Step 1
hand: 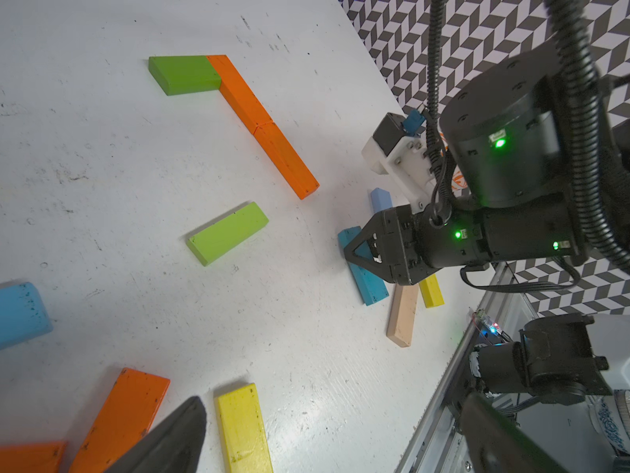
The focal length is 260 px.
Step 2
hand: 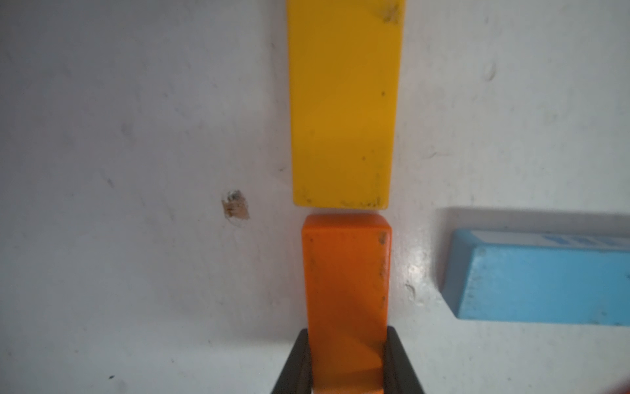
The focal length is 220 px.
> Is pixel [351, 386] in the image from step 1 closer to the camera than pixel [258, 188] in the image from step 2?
no
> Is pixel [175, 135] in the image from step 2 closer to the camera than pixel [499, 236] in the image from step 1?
yes
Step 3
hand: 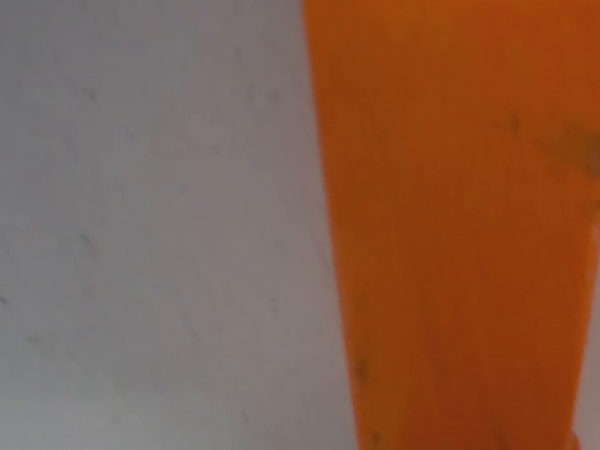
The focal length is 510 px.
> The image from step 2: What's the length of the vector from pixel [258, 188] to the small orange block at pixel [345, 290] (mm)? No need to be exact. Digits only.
45
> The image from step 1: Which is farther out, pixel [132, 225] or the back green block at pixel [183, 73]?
back green block at pixel [183, 73]
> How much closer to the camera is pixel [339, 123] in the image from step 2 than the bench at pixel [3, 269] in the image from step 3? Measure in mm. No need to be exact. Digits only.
36
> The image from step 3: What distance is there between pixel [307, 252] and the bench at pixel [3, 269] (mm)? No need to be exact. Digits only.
50
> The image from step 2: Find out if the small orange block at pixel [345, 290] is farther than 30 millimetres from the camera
yes
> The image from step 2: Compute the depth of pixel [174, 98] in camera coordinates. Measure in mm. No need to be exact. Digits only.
71
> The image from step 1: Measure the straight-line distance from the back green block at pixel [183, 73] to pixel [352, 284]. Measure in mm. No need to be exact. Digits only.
278
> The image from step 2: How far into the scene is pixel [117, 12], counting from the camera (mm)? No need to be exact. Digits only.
65
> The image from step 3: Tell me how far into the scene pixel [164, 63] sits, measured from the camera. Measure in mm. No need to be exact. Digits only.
71
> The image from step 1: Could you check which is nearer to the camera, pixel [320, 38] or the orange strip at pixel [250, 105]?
orange strip at pixel [250, 105]
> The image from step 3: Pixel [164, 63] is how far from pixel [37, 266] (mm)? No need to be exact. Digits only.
40
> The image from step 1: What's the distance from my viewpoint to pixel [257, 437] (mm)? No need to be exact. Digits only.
190
